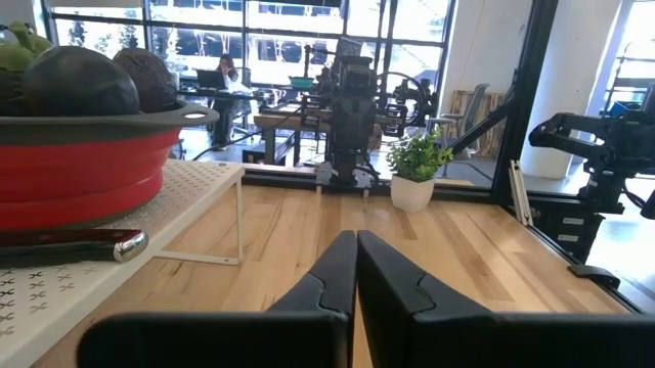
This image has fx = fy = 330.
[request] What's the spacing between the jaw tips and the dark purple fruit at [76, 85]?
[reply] 18.9 centimeters
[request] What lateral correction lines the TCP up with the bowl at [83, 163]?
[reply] Left: 15.6 centimeters
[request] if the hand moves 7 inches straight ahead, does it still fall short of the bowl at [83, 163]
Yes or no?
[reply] No
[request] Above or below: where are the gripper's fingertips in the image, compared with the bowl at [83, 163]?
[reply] Below
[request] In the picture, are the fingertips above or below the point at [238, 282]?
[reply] Above
